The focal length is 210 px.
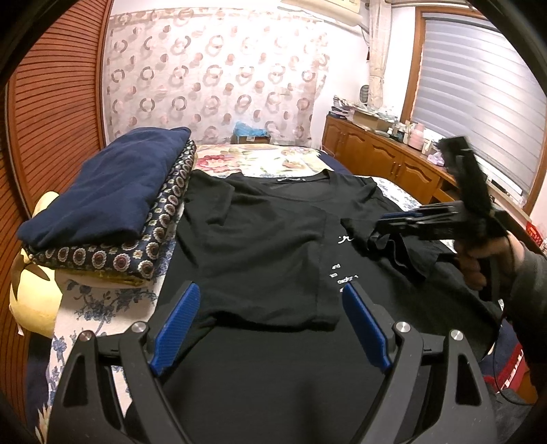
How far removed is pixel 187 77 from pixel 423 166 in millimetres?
2064

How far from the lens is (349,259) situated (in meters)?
0.245

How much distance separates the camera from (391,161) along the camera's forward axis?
1.396m

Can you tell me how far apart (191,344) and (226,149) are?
135.2cm

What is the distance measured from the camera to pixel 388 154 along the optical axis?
141.7 cm

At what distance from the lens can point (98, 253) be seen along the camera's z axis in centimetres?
13.1

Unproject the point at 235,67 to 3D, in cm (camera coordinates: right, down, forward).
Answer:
(-34.7, -149.1, 152.1)

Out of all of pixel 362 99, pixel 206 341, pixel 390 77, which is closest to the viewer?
pixel 206 341

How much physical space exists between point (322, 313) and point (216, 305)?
95 mm

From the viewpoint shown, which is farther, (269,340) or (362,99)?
(362,99)

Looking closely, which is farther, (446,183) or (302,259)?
(446,183)

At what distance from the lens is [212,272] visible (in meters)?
0.197

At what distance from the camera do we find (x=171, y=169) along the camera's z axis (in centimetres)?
25.0

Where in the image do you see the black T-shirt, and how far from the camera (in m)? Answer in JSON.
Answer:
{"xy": [259, 252], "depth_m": 0.227}

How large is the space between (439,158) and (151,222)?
1.690 meters

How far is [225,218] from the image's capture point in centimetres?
26.8

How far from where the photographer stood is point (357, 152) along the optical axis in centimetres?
175.6

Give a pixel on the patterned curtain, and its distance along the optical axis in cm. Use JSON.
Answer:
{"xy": [212, 79], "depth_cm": 153.4}

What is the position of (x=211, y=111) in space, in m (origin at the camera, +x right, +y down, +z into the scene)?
(-0.579, -1.099, 1.732)
